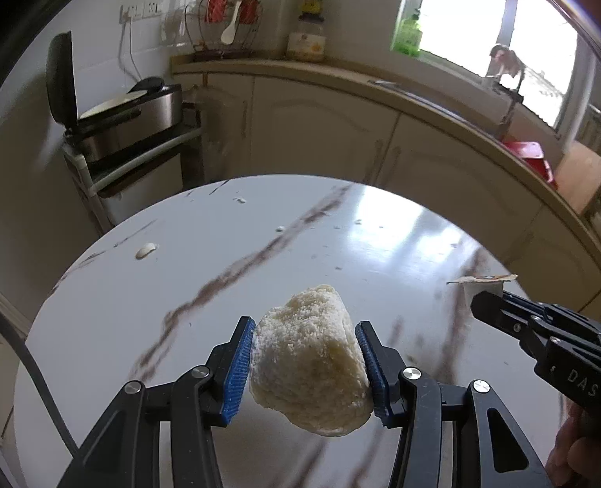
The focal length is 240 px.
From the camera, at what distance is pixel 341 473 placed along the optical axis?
4.28 inches

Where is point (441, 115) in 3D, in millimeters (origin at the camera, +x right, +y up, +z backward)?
(291, 273, -427)

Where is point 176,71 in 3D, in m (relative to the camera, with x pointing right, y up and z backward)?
(-0.443, 0.631, -0.685)

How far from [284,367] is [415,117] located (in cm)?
55.1

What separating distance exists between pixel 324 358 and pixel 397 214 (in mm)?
256

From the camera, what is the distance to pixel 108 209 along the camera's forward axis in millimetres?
614

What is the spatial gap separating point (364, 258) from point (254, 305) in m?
0.114

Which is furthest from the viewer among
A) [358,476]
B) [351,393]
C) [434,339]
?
[434,339]

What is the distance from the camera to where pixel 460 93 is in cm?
76.7

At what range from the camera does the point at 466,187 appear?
481 mm

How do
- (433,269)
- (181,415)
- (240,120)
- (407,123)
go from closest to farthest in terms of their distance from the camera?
(181,415)
(433,269)
(407,123)
(240,120)

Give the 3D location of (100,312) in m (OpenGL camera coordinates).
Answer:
(-0.162, -0.052, -0.155)

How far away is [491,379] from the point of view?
161mm

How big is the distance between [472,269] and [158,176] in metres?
0.883

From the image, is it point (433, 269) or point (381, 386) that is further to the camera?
point (433, 269)

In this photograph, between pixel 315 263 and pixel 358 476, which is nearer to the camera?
pixel 358 476

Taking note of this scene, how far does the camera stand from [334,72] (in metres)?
0.568

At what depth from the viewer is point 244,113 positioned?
2.196 feet

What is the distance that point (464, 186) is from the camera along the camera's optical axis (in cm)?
48.3

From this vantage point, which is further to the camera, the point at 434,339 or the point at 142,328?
the point at 434,339

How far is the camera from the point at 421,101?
49.6 centimetres

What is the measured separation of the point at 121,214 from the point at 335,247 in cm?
75.3

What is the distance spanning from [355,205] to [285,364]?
23.9cm
